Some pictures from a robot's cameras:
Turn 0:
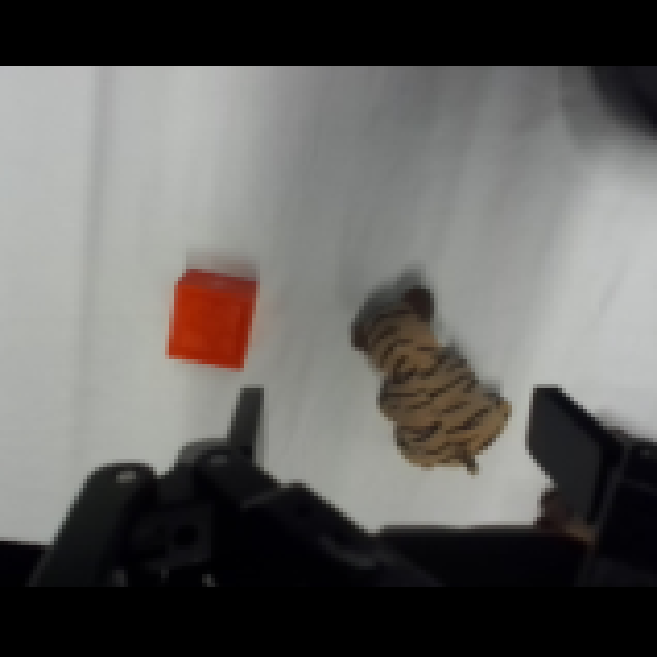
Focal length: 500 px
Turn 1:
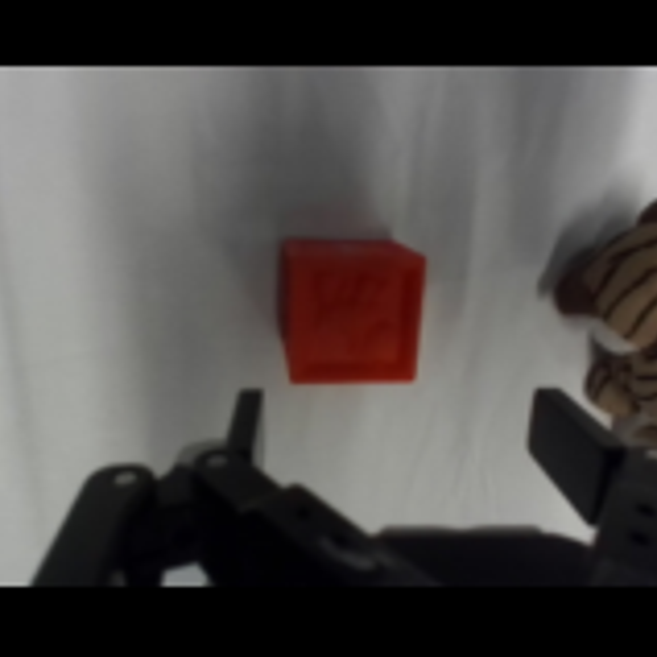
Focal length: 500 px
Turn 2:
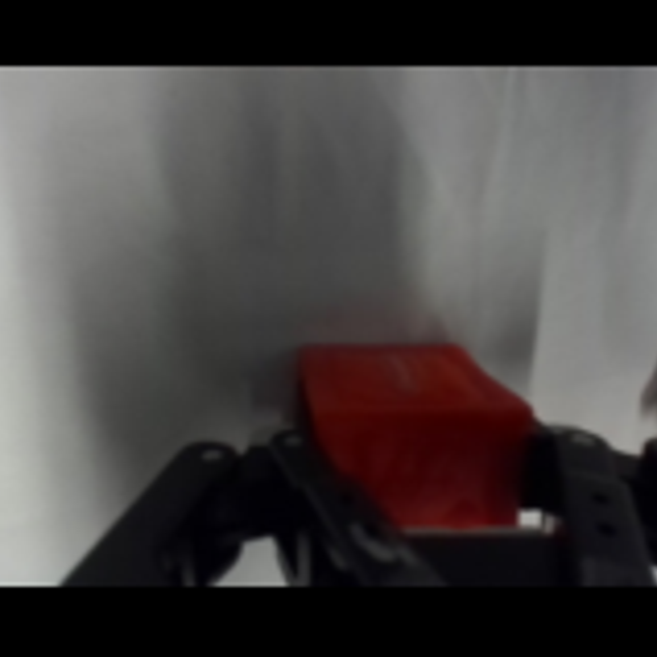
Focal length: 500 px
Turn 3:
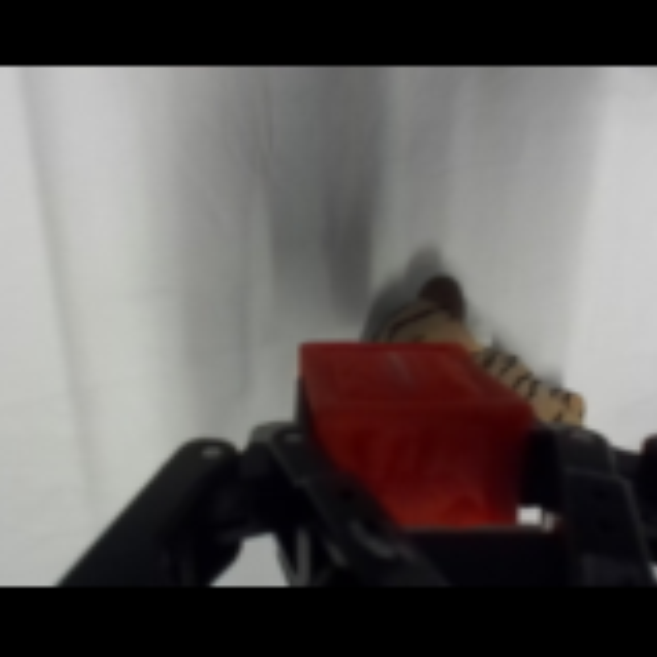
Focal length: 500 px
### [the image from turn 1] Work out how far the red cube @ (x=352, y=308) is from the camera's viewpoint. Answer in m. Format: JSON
{"answer_m": 0.198}

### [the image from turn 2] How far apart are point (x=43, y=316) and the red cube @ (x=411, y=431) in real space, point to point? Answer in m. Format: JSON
{"answer_m": 0.114}

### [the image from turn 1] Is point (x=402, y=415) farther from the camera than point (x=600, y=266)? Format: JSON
{"answer": true}

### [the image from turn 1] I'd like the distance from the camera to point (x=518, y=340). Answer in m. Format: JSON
{"answer_m": 0.270}

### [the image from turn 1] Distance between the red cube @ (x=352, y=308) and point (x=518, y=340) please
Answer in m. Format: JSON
{"answer_m": 0.118}

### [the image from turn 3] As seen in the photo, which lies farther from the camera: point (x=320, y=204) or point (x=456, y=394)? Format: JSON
{"answer": "point (x=320, y=204)"}

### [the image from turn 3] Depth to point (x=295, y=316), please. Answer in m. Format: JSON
{"answer_m": 0.306}

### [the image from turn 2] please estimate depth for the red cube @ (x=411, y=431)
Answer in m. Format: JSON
{"answer_m": 0.118}

